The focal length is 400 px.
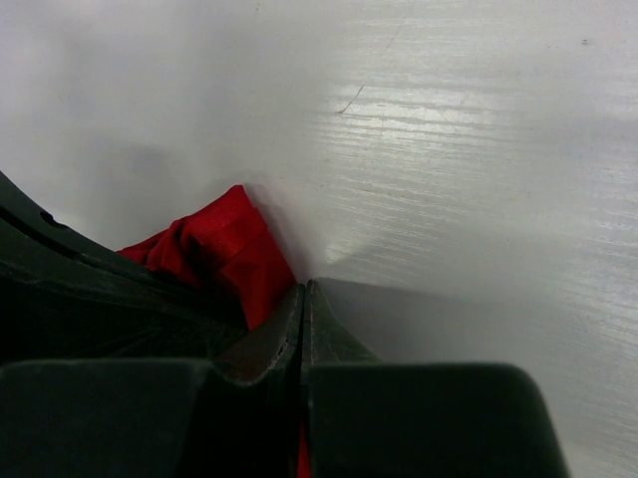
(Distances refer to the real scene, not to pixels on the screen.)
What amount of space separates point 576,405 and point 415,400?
0.378 feet

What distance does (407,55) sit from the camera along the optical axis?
11.7 cm

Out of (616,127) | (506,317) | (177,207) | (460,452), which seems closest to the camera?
(460,452)

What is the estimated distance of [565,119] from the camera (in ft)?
0.34

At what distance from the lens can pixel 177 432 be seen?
0.03 m

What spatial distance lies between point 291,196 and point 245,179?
22 mm

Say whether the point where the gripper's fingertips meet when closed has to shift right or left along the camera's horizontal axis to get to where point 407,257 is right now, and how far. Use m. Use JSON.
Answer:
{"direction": "right", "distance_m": 0.034}

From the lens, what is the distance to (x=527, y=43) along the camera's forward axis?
10.3cm

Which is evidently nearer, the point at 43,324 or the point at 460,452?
the point at 460,452

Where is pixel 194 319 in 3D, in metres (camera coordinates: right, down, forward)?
(-0.044, 0.027, 0.138)

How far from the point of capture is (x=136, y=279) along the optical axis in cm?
13.3

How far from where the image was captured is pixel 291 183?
146 mm

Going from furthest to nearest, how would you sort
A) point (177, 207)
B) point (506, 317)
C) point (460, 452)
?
point (177, 207), point (506, 317), point (460, 452)

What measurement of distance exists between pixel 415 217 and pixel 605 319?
60mm

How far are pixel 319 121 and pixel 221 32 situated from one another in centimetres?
5.3

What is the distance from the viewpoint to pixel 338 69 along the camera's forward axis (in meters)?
0.13

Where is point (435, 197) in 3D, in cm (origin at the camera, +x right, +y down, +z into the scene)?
(3.6, -1.4, 12.3)

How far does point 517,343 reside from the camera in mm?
121

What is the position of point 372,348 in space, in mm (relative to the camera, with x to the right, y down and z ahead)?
(19, 39, 145)

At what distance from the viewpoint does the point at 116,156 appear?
0.614ft

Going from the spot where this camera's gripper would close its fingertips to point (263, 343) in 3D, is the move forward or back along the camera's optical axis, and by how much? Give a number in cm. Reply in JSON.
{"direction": "back", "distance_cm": 6.1}

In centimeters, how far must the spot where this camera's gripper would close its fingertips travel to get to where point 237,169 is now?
5.5

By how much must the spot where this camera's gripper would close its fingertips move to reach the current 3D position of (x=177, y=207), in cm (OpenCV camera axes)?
(-5.9, -3.4, 2.6)

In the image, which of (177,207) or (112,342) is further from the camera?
(177,207)

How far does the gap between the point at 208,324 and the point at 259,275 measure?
0.03 meters

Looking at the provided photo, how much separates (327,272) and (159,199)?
8.8 cm

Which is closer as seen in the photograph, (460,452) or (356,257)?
(460,452)
